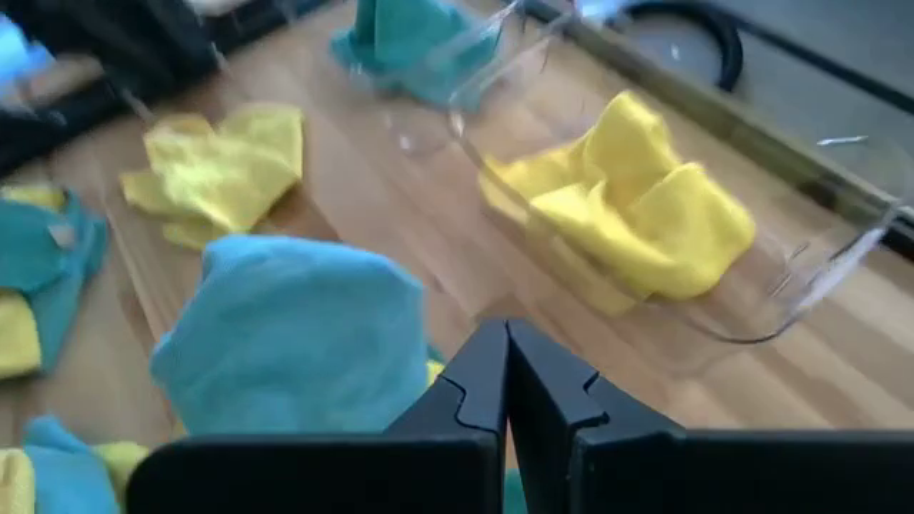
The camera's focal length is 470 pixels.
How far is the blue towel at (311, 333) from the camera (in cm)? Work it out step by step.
True size: about 14.6 cm
Endpoints: (165, 336), (422, 331)
Size in pixels = sqrt((422 - 165)^2 + (336 - 331)^2) = 257 px
Depth = focal length * true size / size in pixels = 470 * 14.6 / 257 = 26.7 cm
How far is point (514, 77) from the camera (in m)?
0.493
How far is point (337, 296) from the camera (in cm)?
27.7
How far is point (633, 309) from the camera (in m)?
0.353
